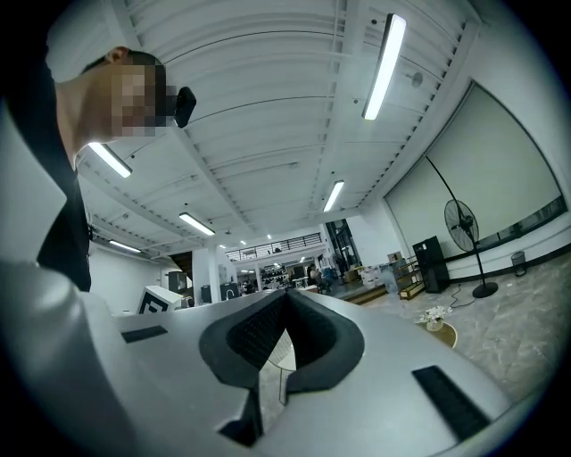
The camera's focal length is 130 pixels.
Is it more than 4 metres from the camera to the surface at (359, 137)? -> no
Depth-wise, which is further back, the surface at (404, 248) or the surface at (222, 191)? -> The surface at (404, 248) is deeper.
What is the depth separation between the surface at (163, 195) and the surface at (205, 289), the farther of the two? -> Close to 2.04 metres.
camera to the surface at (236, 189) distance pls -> Approximately 2.57 metres.
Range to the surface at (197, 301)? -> About 3.90 metres from the camera.
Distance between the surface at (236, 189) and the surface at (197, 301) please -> roughly 4.27 metres
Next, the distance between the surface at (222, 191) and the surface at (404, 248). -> That's roughly 4.78 metres.
